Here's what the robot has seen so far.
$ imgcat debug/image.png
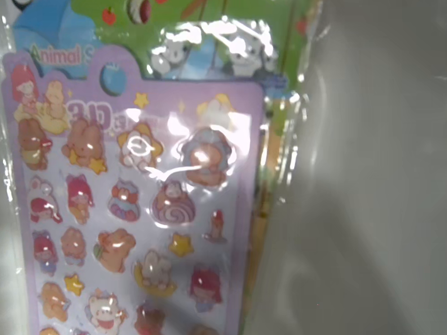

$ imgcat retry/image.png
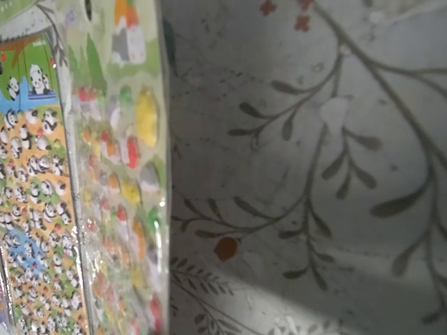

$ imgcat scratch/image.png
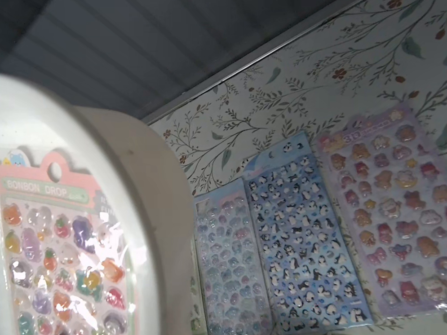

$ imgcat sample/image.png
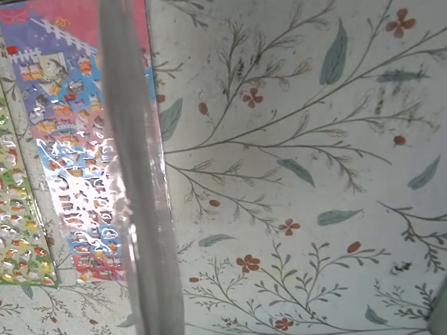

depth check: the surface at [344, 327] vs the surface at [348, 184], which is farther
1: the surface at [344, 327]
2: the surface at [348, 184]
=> 1
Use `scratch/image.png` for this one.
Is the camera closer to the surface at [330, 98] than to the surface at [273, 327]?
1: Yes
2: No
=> 2
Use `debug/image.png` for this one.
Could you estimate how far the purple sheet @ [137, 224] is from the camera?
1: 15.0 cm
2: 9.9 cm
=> 2
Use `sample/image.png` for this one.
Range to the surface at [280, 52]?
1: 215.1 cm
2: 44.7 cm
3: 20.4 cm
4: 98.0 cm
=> 3
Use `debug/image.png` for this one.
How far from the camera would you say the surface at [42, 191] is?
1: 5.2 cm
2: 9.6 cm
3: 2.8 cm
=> 2
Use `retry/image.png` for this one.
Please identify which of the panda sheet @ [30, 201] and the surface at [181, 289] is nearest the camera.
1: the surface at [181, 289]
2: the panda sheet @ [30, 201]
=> 1
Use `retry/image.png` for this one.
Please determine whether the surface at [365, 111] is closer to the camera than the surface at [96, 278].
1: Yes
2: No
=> 1
